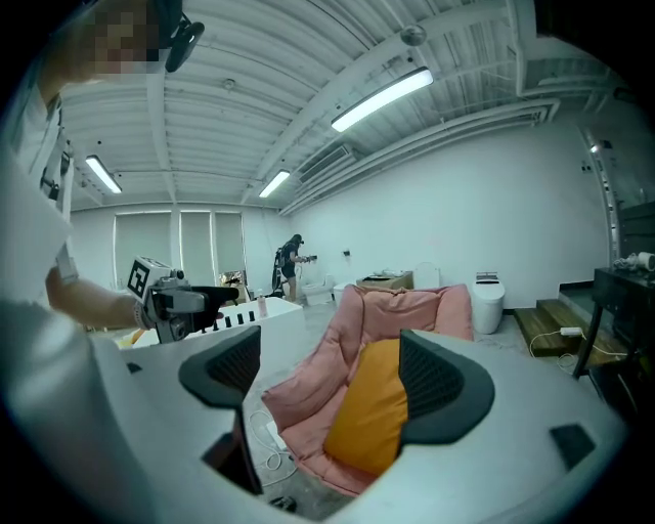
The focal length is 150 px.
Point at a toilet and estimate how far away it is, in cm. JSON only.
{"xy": [317, 294], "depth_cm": 325.6}
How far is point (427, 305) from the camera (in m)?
0.598
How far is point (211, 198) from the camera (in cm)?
322.1
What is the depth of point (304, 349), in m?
1.437
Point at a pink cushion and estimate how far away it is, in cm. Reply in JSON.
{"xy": [362, 313], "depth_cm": 78.1}
